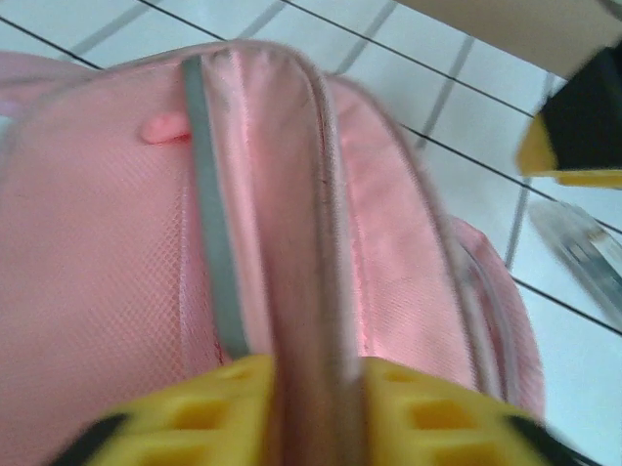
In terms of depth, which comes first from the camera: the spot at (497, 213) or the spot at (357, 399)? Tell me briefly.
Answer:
Should be the spot at (357, 399).
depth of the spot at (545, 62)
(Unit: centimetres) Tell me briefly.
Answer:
Around 46.5 cm.
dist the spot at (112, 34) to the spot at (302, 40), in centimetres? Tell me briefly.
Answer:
Somewhere around 17.8 cm.
